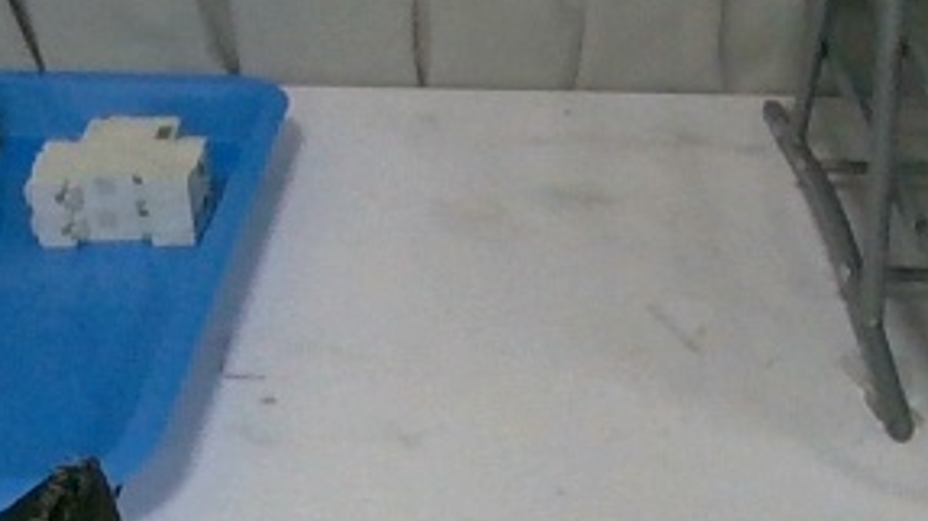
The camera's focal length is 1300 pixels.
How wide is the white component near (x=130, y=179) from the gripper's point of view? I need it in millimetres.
82

